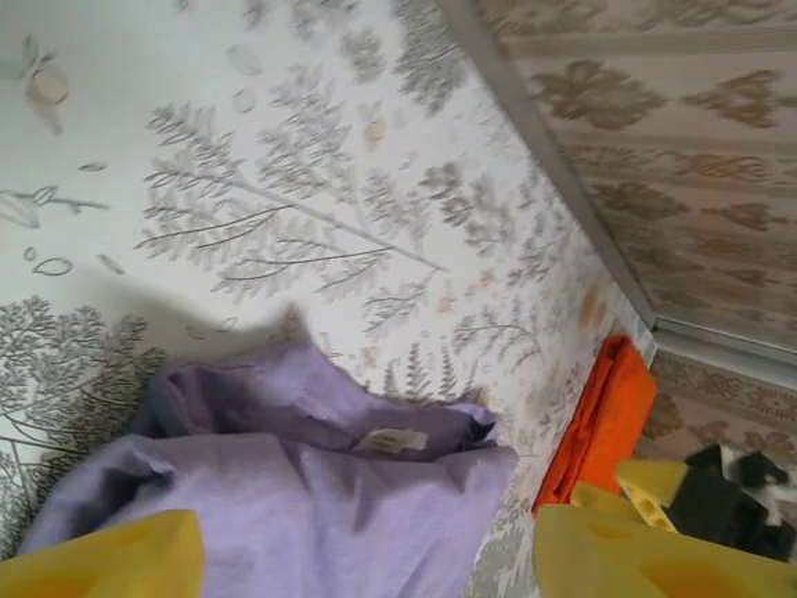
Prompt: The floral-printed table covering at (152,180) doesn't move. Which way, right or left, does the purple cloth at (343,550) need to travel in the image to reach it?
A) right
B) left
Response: B) left

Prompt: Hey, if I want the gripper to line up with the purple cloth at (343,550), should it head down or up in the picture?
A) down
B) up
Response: A) down

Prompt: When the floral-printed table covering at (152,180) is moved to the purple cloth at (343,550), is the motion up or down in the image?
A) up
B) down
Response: B) down

